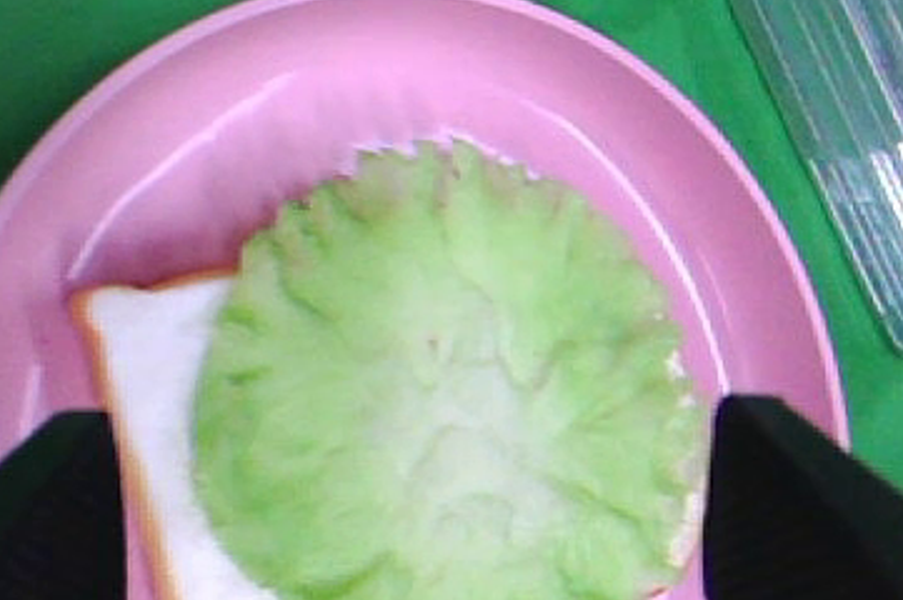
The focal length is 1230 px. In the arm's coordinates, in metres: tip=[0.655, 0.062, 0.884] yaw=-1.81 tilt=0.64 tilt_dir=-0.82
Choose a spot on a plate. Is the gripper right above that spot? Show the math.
Plate: at (258, 101)
Going straight down, the gripper lands at: (137, 427)
Error right in the image ≈ 0.026 m
Error up in the image ≈ 0.069 m
Image right, in the arm's axes = (cos(yaw), sin(yaw)) = (cos(-1.81), sin(-1.81)) = (-0.237, -0.972)
Image up, in the arm's axes = (-sin(yaw), cos(yaw)) = (0.972, -0.237)
Move = error right × image right + error up × image up = 0.026 × (-0.237, -0.972) + 0.069 × (0.972, -0.237) = (0.061, -0.042) m
New position = tip + move = (0.655, 0.062) + (0.061, -0.042) = (0.716, 0.020) m
Distance to move = √(0.061² + (-0.042)²) = 0.074 m
Lined up (within 0.02 m)? 0.074 ≥ 0.02, so no
